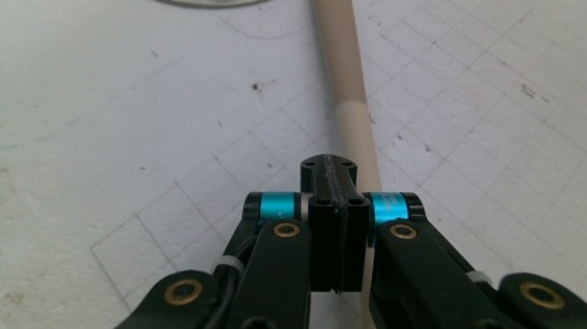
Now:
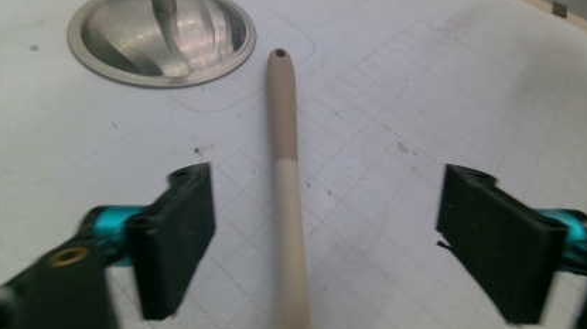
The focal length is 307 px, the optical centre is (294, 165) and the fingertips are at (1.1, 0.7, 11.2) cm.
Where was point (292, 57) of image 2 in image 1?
out of view
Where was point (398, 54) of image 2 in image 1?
out of view
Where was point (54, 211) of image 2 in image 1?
[88, 156]
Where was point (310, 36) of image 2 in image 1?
out of view
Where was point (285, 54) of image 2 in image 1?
out of view
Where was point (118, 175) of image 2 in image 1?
[160, 115]
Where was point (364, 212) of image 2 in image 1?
[476, 176]
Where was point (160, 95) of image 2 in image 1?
[208, 16]
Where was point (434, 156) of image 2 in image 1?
[574, 103]
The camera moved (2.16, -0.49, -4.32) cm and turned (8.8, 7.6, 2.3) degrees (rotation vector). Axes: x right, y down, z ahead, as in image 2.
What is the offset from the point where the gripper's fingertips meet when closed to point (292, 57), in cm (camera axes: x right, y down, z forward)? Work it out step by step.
Same point in image 1: out of view, so can't triangulate
Depth by eye ≈ 26.8 cm
Right of the camera = (x - centre x) × depth / focal length = (292 - 294) × 26.8 / 307 = -0.2 cm
Down from the camera = (y - centre y) × depth / focal length = (57 - 165) × 26.8 / 307 = -9.4 cm
Offset = (right, down, depth) - fingertips = (-0.2, -9.4, 26.8) - (1.1, 0.7, 11.2) = (-1.3, -10.1, 15.6) cm
Between the fingers? no
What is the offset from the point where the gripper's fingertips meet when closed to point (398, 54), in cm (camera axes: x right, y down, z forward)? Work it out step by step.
Same point in image 1: out of view, so can't triangulate
Depth by eye ≈ 29.7 cm
Right of the camera = (x - centre x) × depth / focal length = (398 - 294) × 29.7 / 307 = 10.1 cm
Down from the camera = (y - centre y) × depth / focal length = (54 - 165) × 29.7 / 307 = -10.7 cm
Offset = (right, down, depth) - fingertips = (10.1, -10.7, 29.7) - (1.1, 0.7, 11.2) = (9.0, -11.4, 18.5) cm
Between the fingers? no
